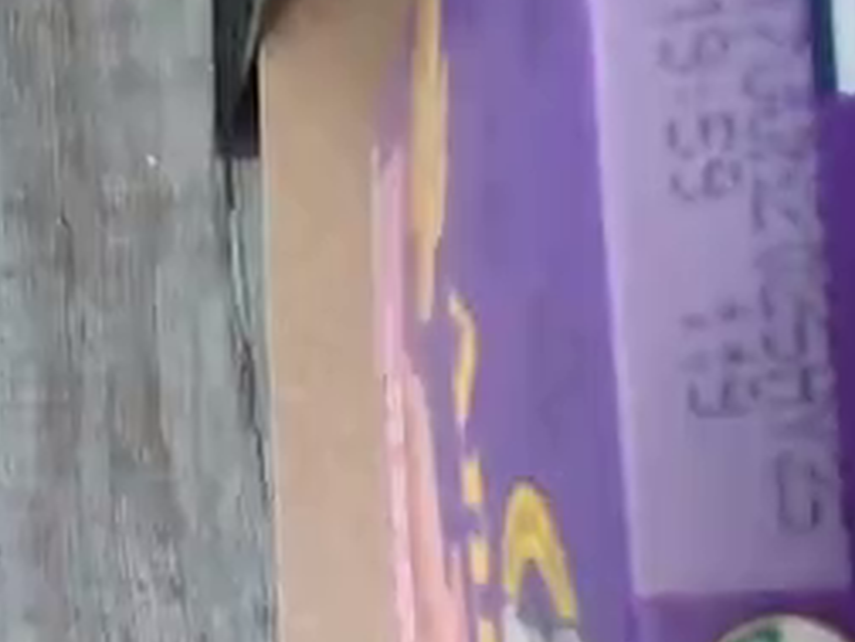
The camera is 389 mm above the floor.
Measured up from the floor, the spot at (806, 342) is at 276 mm.
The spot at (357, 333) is 75 mm above the floor.
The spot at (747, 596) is 275 mm above the floor.
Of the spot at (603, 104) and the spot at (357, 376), the spot at (603, 104) is higher.
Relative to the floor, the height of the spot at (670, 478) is 274 mm.
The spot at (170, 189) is 0 mm above the floor.
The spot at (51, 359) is 0 mm above the floor.
